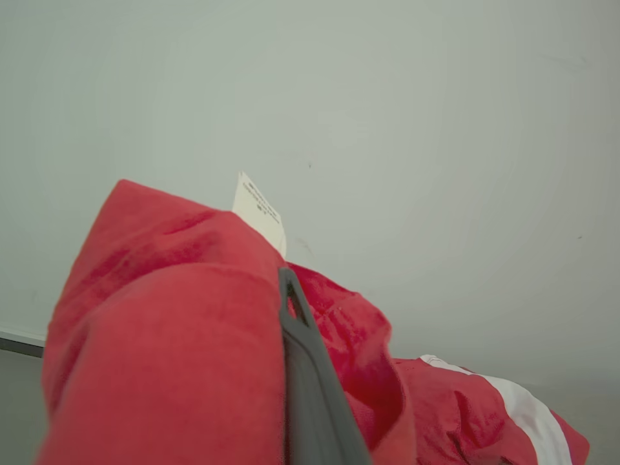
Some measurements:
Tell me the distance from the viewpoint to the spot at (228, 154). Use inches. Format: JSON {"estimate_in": 24.3}
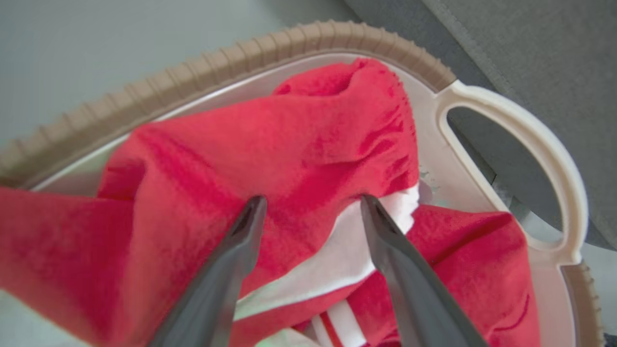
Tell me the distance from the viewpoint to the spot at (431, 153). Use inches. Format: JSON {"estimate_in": 5.6}
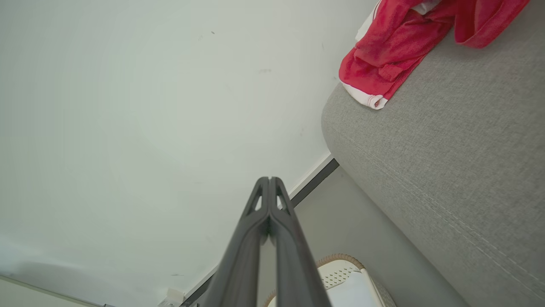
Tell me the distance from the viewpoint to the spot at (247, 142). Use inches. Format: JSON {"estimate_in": 27.2}
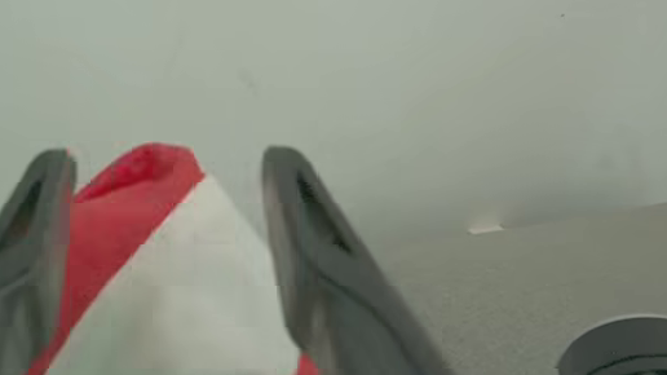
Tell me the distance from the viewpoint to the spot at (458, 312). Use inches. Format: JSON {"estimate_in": 25.1}
